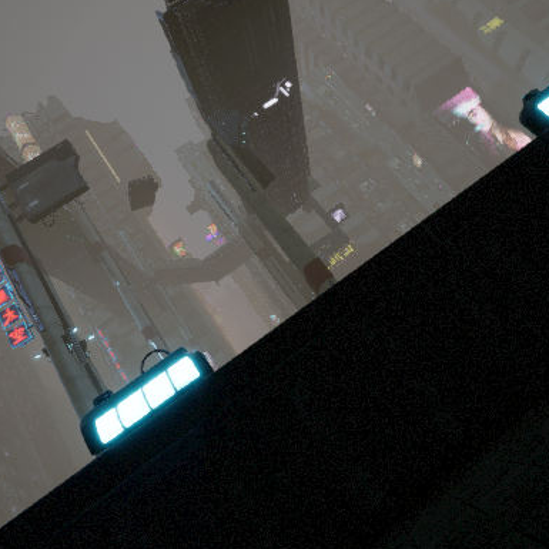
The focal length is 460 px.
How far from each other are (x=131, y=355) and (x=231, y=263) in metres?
18.2

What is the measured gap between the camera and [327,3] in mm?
73181

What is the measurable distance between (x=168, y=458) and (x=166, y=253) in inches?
2939

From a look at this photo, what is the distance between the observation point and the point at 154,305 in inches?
2409

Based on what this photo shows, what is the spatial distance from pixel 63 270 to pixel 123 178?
33770 millimetres

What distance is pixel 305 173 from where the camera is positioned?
3168cm

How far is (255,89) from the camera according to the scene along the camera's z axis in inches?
914

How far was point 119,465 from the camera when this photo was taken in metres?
4.39

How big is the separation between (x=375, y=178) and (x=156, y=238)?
37.5 m

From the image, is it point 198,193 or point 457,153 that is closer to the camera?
point 457,153

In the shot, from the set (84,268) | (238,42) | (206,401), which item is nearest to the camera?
(206,401)

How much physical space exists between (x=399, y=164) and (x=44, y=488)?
6399cm

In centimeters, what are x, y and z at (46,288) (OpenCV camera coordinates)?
(-1023, 62, 2140)

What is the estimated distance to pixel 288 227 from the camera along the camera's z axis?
19607 mm

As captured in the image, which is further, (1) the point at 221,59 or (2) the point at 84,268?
(2) the point at 84,268

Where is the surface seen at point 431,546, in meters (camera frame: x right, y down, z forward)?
(0.93, 1.60, 2.69)

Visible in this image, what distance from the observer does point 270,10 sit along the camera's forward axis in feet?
66.6

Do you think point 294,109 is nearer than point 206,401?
No

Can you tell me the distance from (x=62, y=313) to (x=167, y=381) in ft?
60.4

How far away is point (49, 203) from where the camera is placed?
77.3 ft

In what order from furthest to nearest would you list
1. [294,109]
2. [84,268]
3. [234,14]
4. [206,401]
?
1. [84,268]
2. [294,109]
3. [234,14]
4. [206,401]

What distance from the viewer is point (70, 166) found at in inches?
952

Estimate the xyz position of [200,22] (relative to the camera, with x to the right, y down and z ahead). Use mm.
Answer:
(-3022, -10512, 18846)
